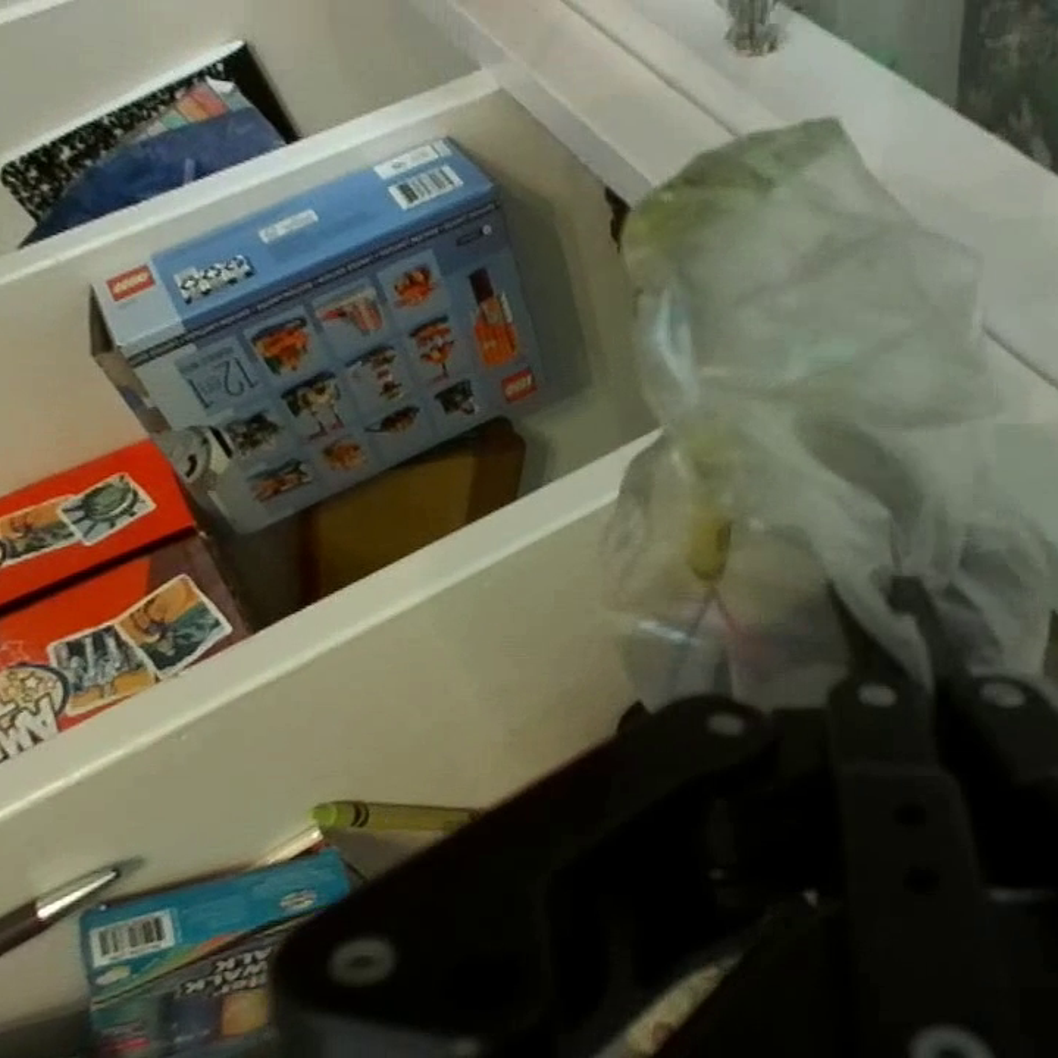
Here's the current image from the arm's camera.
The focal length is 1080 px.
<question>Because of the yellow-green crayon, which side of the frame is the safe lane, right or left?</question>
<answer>right</answer>
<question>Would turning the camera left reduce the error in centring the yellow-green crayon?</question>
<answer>yes</answer>
